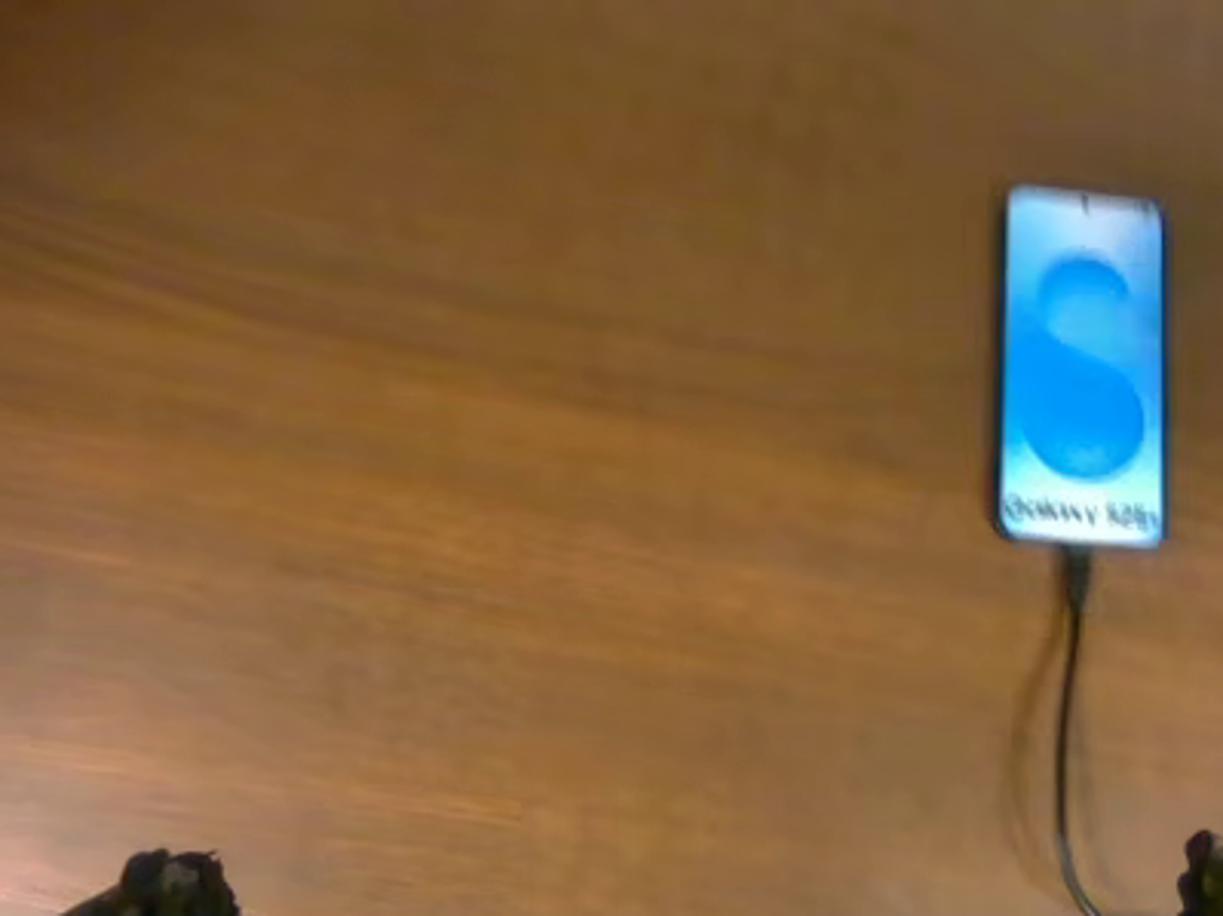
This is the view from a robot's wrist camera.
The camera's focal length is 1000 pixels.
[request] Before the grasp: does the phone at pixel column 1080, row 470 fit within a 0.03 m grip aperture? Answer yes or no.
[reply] No
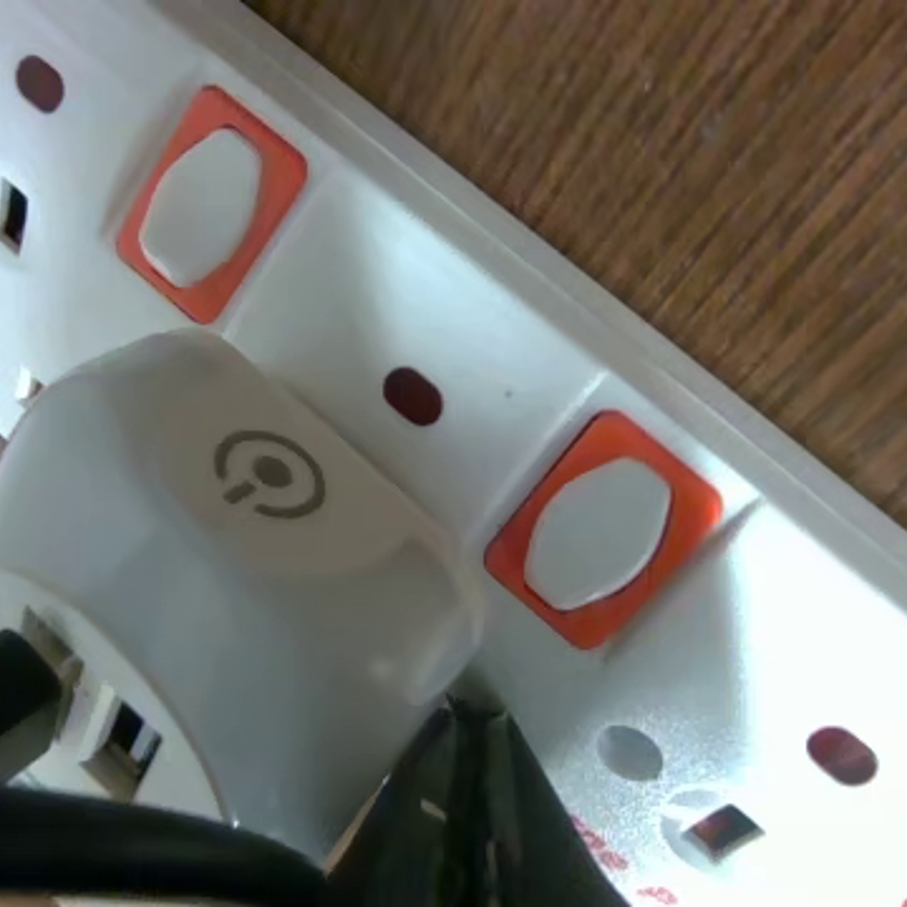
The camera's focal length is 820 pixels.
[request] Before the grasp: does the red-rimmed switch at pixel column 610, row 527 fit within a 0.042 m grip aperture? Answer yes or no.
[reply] Yes
